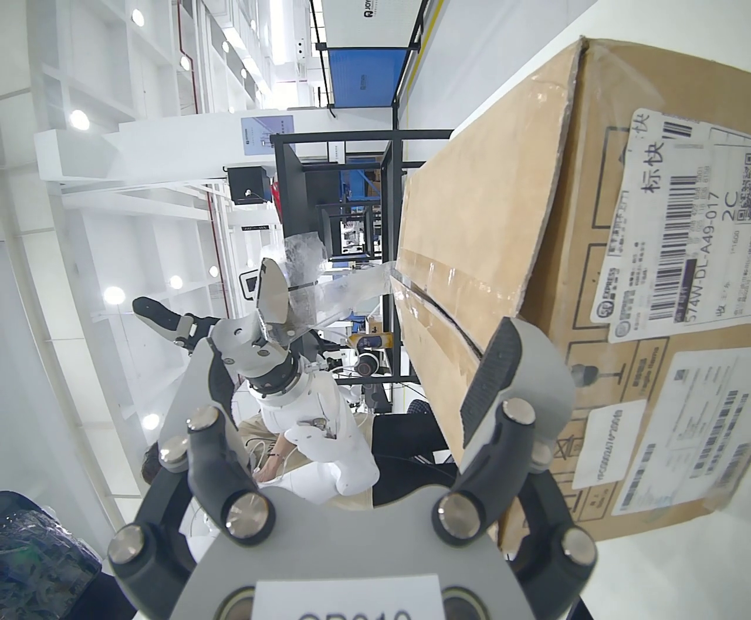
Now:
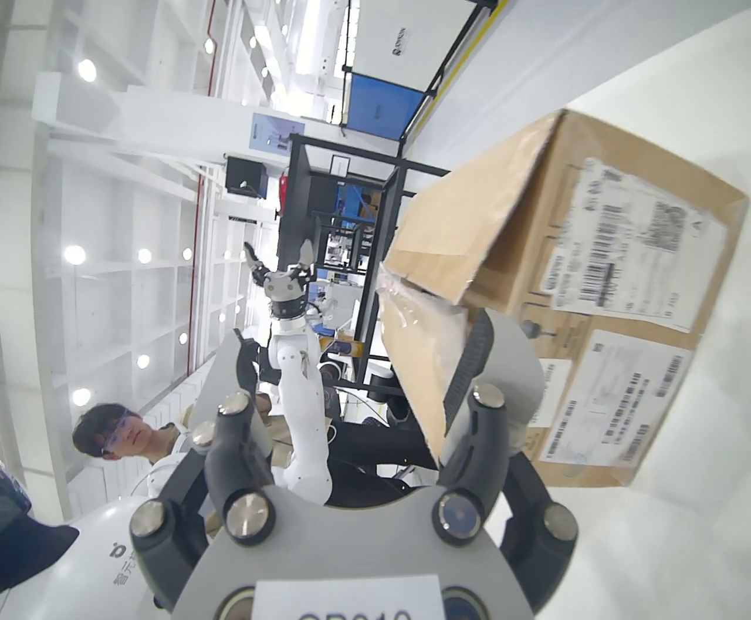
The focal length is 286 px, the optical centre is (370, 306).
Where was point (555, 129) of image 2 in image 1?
[578, 76]
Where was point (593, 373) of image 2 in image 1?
[676, 407]
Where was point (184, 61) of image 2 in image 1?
[164, 84]
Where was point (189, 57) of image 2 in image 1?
[170, 80]
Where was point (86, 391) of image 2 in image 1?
[154, 416]
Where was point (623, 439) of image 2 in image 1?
[716, 467]
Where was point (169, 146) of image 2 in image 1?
[172, 172]
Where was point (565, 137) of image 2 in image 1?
[596, 85]
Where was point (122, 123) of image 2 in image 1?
[122, 161]
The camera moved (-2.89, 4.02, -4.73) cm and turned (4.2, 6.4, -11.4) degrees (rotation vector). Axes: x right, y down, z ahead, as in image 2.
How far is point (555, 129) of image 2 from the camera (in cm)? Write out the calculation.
Same point in image 1: (578, 76)
Lens distortion: too large to triangulate
Estimated depth: about 14.5 cm
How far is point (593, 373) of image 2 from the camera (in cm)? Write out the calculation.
Same point in image 1: (676, 407)
Lens distortion: too large to triangulate
Estimated depth: about 18.4 cm
